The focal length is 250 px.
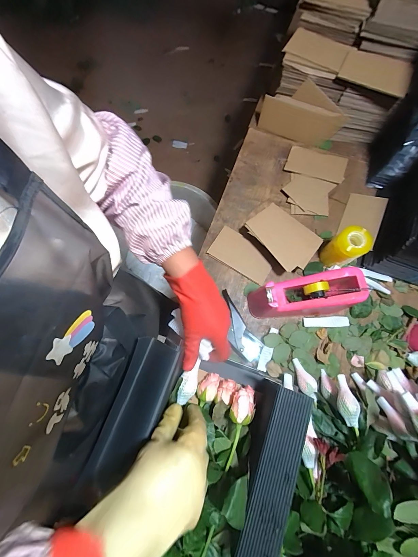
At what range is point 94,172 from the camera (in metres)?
0.285

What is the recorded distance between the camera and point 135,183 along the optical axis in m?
0.331

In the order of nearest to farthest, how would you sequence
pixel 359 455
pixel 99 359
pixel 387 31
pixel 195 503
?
pixel 195 503 < pixel 99 359 < pixel 359 455 < pixel 387 31

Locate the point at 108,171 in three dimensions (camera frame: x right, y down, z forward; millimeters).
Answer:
(-122, -129, 308)

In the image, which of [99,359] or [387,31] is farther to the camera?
[387,31]

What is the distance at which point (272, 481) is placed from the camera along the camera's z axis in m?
0.311

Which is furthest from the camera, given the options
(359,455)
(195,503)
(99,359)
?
(359,455)

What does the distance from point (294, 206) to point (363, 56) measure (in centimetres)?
33.6

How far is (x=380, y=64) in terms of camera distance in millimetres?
538

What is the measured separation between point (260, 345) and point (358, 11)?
27.08 inches

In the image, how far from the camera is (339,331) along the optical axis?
53.4cm

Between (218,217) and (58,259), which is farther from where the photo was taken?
(218,217)

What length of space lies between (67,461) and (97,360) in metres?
0.129

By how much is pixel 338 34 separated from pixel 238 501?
0.857m

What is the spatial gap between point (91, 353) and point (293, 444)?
268 mm

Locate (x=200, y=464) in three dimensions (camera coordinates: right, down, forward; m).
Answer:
(-0.009, 0.207, 0.283)

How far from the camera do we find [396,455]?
410mm

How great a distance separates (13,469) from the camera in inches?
7.50

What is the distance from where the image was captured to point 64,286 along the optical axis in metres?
0.197

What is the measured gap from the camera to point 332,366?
51.0 cm

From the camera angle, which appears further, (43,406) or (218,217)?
(218,217)

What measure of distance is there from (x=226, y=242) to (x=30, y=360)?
45.7cm

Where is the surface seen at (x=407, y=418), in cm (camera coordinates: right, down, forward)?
(32.5, 22.9, 41.6)
